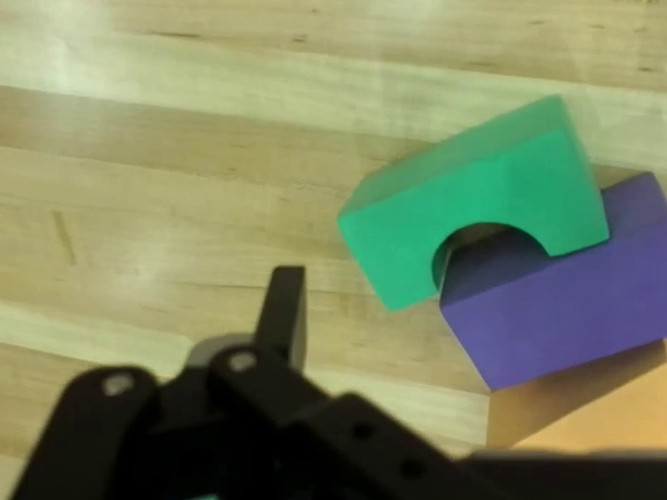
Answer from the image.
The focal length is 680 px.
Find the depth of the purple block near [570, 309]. Estimated at 7.9 inches.
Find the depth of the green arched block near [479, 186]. Estimated at 7.7 inches.
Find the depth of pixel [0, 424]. Estimated at 14.5 inches.
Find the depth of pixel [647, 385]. Estimated at 8.1 inches.
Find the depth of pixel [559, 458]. Estimated at 3.7 inches.
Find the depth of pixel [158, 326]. Estimated at 12.1 inches.
